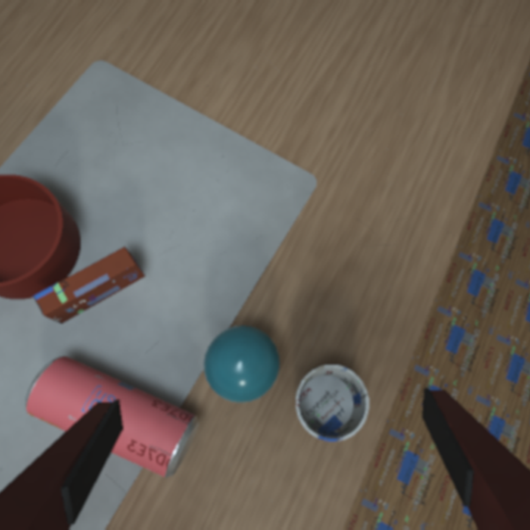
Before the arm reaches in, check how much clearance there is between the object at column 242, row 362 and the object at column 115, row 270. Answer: 98 mm
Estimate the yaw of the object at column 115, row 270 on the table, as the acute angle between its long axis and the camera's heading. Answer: 55 degrees
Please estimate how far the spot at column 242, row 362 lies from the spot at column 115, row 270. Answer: 145 mm
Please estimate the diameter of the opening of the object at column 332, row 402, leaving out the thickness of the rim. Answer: 59 mm
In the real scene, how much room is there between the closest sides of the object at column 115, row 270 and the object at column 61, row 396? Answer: 36 mm
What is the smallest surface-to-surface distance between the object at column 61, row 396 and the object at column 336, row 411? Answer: 84 mm
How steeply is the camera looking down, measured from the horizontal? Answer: 73 degrees
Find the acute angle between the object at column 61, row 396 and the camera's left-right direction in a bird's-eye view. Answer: 25 degrees
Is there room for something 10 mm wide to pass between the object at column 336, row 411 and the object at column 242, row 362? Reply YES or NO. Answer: YES
